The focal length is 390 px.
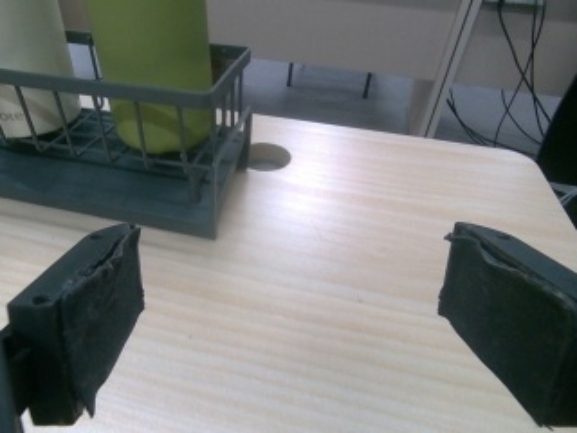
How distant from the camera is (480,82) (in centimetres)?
143.7

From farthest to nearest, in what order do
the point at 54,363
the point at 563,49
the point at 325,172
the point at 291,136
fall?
the point at 563,49 > the point at 291,136 > the point at 325,172 > the point at 54,363

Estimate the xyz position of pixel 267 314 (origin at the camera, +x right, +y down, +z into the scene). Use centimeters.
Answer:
(-1.2, 5.6, 22.5)

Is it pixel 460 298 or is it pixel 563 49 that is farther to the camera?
pixel 563 49

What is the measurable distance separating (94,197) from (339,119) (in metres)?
1.724

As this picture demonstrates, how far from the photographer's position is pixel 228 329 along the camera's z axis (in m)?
0.215

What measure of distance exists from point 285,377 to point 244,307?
4.8cm

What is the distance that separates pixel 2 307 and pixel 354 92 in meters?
2.152

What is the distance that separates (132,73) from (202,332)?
153 mm

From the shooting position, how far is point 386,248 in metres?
0.278

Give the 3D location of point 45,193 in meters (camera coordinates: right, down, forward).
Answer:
(-0.178, -0.017, 0.273)

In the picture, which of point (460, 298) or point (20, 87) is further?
point (20, 87)

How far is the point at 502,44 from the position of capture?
1.341 m

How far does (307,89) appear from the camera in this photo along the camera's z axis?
2157 millimetres

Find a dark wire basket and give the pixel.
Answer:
(145,193)

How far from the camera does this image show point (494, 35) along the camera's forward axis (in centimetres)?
132.9

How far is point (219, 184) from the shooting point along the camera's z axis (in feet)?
0.898

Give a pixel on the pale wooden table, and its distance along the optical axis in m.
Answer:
(341,298), 0.240 m

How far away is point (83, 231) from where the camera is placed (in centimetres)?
26.3
